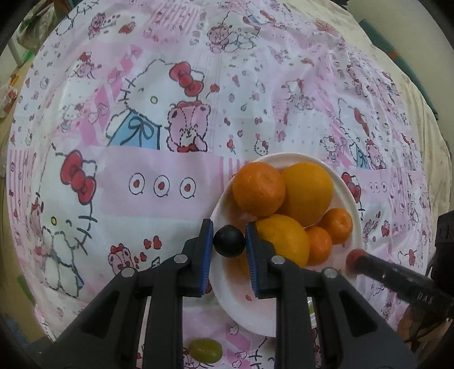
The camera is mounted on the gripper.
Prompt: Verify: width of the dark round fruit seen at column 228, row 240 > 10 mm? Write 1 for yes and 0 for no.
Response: 1

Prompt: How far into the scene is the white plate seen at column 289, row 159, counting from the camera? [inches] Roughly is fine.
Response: ~7 in

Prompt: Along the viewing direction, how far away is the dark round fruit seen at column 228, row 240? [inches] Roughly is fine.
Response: ~4 in

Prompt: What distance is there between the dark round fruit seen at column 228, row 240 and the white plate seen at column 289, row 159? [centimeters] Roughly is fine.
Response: ~11 cm

